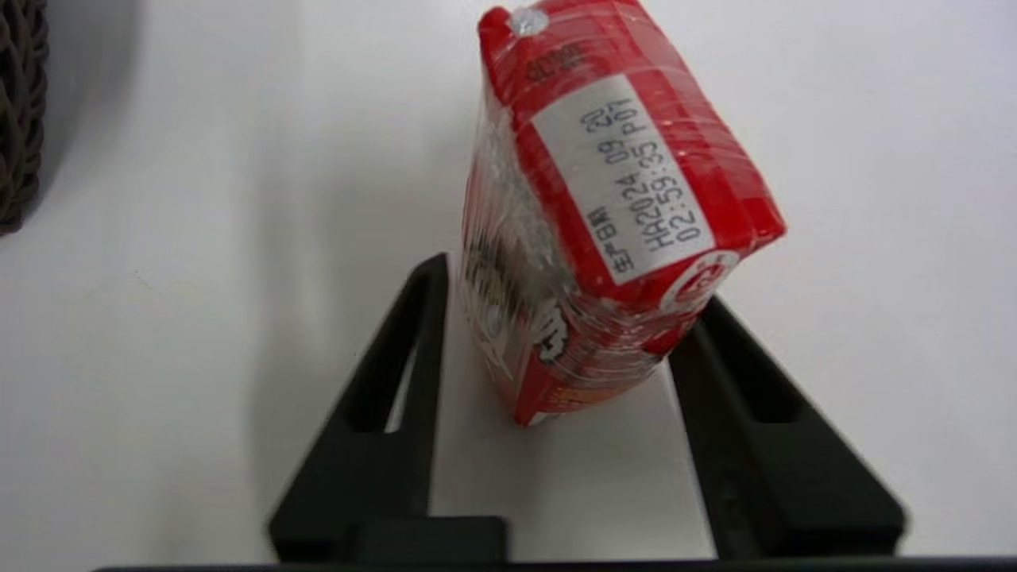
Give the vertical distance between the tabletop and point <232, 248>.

0.0 centimetres

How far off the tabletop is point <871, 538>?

6.6 centimetres

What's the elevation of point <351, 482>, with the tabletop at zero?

5.6 centimetres

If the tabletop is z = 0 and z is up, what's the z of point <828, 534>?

6.6 centimetres

